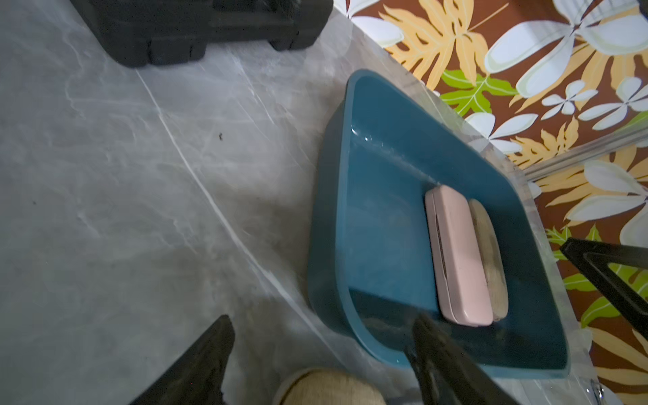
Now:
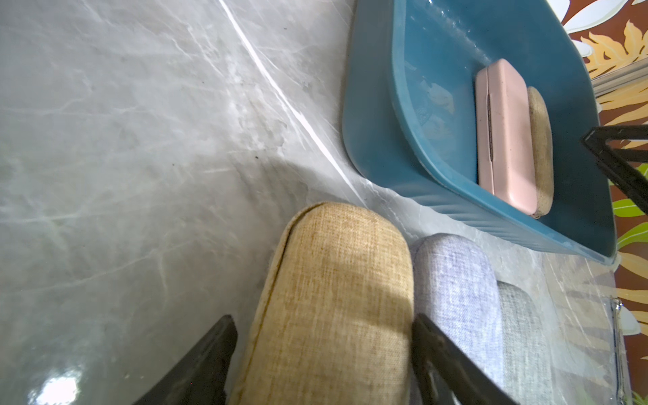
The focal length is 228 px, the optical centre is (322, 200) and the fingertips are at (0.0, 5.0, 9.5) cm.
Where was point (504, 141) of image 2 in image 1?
[453, 261]
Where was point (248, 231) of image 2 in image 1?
out of view
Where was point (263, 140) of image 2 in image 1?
[234, 308]
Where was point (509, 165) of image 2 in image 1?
[461, 284]
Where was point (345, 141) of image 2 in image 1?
[308, 292]
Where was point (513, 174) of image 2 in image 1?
[465, 292]
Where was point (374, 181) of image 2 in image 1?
[336, 332]
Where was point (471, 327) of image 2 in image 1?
out of view
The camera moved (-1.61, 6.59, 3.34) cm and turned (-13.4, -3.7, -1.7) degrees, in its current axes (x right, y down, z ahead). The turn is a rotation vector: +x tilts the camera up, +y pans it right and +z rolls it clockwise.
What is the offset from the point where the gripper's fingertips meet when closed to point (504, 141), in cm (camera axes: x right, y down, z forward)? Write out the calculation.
In image 1: (453, 261)
Lens distortion: small, but non-square pixels can throw off triangulation
Depth: about 23.7 cm
Right of the camera: about 19.0 cm
Down from the camera: about -5.8 cm
From the fingertips = (right, down, depth) - fingertips = (19.0, -5.8, 23.7) - (0.0, 5.0, 9.5) = (19.0, -10.8, 14.2) cm
Between the fingers? no
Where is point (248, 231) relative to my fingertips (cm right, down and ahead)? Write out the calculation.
In image 1: out of view, so can't triangulate
Depth: about 13.2 cm
Right of the camera = (x - centre x) * depth / focal length = (248 - 322) * 13.2 / 228 = -4.3 cm
Down from the camera = (y - centre y) * depth / focal length = (231 - 200) * 13.2 / 228 = 1.8 cm
From the fingertips = (right, down, depth) - fingertips = (-4.3, 1.8, 13.2) - (0.0, 5.0, 9.5) = (-4.3, -3.2, 3.7) cm
Between the fingers? no
